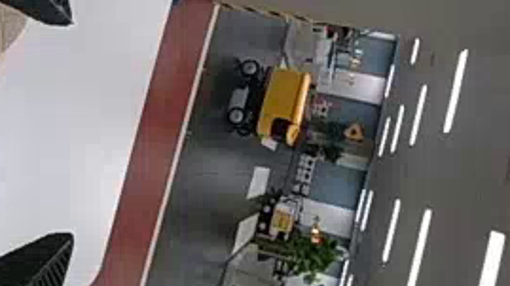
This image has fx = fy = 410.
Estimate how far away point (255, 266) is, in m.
8.632
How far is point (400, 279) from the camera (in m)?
6.706
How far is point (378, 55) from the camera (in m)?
14.027
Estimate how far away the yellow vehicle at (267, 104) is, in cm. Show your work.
Actual size ≈ 70.7 cm
Edges: (260, 136), (276, 69)
Size in the image = √((276 − 260)² + (136 − 69)²) = 69 px
Depth = focal length × actual size ÷ size in the image = 410 × 70.7 ÷ 69 = 420.1 cm
